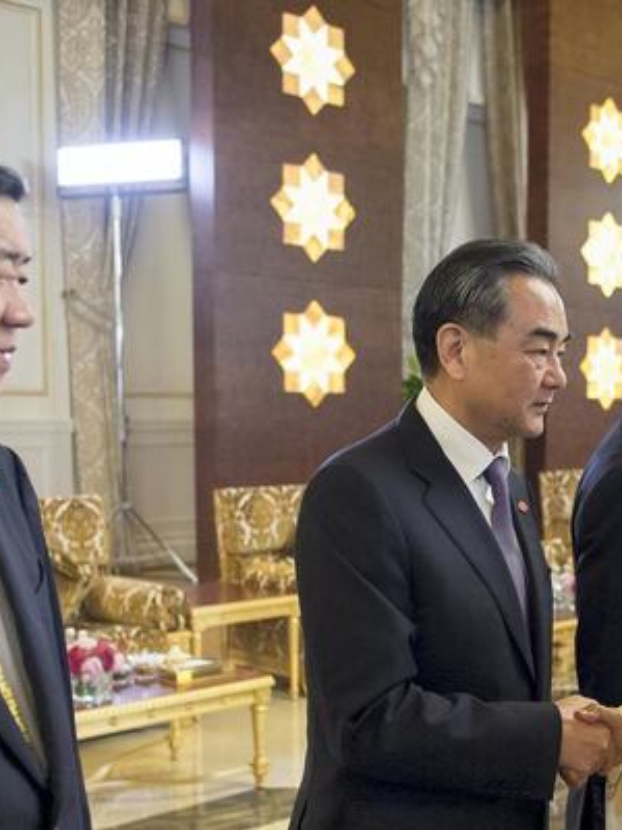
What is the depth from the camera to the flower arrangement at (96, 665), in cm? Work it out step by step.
Edges: (89, 631), (89, 707)
True span across the line of sight ≈ 25.3 cm
Span in the image = 707 - 631 = 76 px
Focal length ≈ 1280 px
Depth = focal length × true span / span in the image = 1280 × 25.3 / 76 = 426.1 cm
